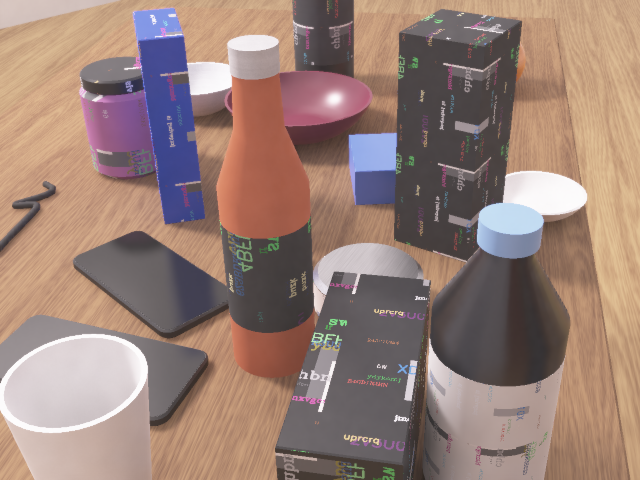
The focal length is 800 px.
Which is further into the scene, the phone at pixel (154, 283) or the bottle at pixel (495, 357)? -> phone
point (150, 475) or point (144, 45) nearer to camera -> point (150, 475)
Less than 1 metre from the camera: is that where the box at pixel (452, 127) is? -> yes
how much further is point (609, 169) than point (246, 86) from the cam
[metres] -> 2.048
